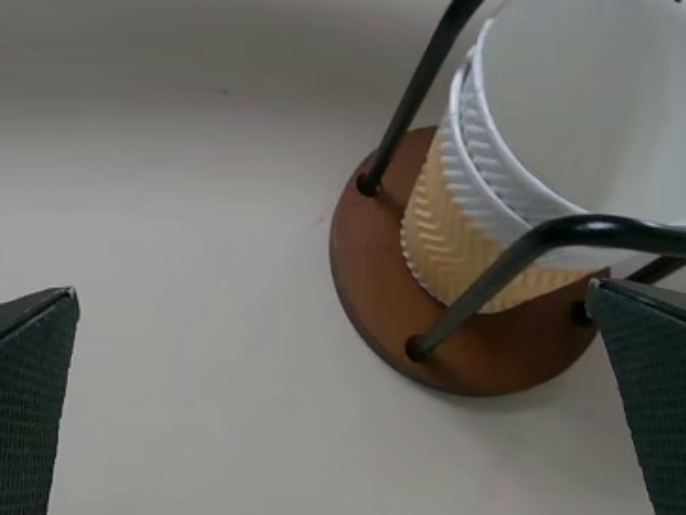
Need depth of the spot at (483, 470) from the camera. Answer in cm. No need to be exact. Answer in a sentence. Measured from the camera, the spot at (483, 470) is 26 cm away.
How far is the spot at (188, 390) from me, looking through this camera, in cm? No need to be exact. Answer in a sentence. The camera's distance to the spot at (188, 390) comes out to 25 cm.
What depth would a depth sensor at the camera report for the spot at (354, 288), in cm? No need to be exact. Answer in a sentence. From the viewpoint of this photo, the spot at (354, 288) is 26 cm away.
